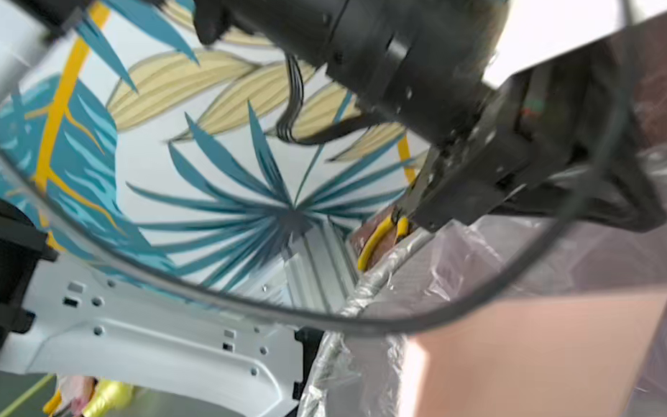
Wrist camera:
nearer to lens (the surface at [455, 96] / the surface at [214, 101]): the surface at [455, 96]
nearer to lens (the surface at [532, 70] / the surface at [161, 264]): the surface at [532, 70]
nearer to lens (the surface at [297, 400] / the surface at [229, 144]): the surface at [297, 400]
